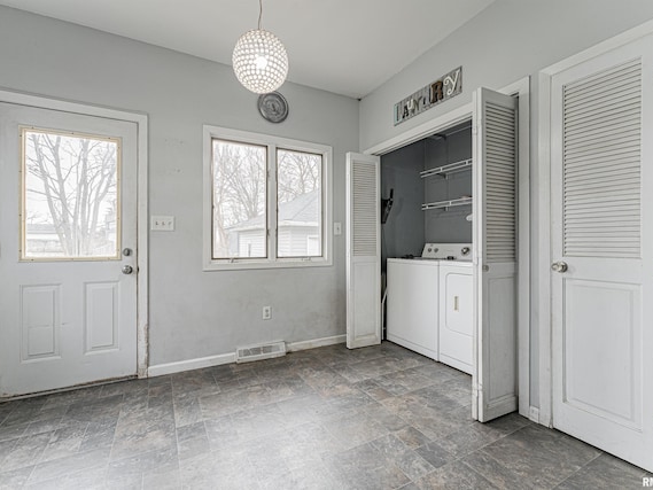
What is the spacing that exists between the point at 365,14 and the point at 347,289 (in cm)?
248

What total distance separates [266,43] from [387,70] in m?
1.82

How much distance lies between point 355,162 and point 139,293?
2.45 metres

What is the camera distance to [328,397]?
2308 mm

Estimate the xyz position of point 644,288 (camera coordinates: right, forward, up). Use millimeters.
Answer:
(1548, 1616, -214)

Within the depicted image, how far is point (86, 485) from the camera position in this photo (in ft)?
4.56

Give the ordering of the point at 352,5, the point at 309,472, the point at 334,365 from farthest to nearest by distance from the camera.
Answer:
the point at 334,365 → the point at 352,5 → the point at 309,472

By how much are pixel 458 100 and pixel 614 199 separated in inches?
52.3

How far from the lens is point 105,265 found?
8.11ft

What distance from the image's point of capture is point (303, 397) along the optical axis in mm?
2302

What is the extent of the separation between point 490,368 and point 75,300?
9.99 ft

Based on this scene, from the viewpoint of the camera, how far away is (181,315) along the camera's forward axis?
278cm

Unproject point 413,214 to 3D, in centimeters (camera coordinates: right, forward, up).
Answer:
(111, 411, 40)

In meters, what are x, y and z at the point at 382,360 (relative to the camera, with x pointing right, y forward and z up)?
(0.53, 3.05, -1.11)

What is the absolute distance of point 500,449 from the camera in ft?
5.73

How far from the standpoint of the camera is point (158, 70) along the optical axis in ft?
8.80

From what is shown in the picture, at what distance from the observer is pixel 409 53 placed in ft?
9.53

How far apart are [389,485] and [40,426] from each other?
6.86 feet

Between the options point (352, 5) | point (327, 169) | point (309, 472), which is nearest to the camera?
point (309, 472)

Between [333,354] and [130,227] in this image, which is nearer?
[130,227]

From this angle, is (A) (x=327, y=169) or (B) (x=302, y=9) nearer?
(B) (x=302, y=9)

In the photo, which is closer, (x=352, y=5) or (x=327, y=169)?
(x=352, y=5)

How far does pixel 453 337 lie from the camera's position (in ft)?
9.46
